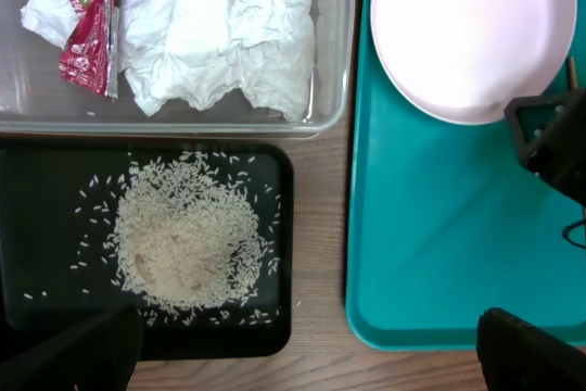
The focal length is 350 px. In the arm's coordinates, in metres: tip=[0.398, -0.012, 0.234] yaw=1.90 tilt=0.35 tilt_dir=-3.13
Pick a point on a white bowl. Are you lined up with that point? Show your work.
White bowl: pixel (473, 53)
Spot straight below the gripper: (281, 200)
Error right in the image ≈ 0.178 m
Error up in the image ≈ 0.137 m
Image right, in the arm's axes = (cos(yaw), sin(yaw)) = (cos(1.90), sin(1.90)) = (-0.323, 0.946)
Image up, in the arm's axes = (-sin(yaw), cos(yaw)) = (-0.946, -0.323)
Move = error right × image right + error up × image up = 0.178 × (-0.323, 0.946) + 0.137 × (-0.946, -0.323) = (-0.187, 0.124) m
Target = tip + move = (0.398, -0.012) + (-0.187, 0.124) = (0.211, 0.112) m
Length of the move = √((-0.187)² + 0.124²) = 0.224 m
Lined up (within 0.02 m)? 0.224 ≥ 0.02, so no
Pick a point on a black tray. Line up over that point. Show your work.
Black tray: pixel (39, 168)
Spot straight below the gripper: (281, 200)
Error right in the image ≈ -0.211 m
Error up in the image ≈ 0.029 m
Image right, in the arm's axes = (cos(yaw), sin(yaw)) = (cos(1.90), sin(1.90)) = (-0.323, 0.946)
Image up, in the arm's axes = (-sin(yaw), cos(yaw)) = (-0.946, -0.323)
Move = error right × image right + error up × image up = -0.211 × (-0.323, 0.946) + 0.029 × (-0.946, -0.323) = (0.041, -0.209) m
Target = tip + move = (0.398, -0.012) + (0.041, -0.209) = (0.439, -0.221) m
Length of the move = √(0.041² + (-0.209)²) = 0.213 m
Lined up before moving (within 0.02 m)? 0.213 ≥ 0.02, so no
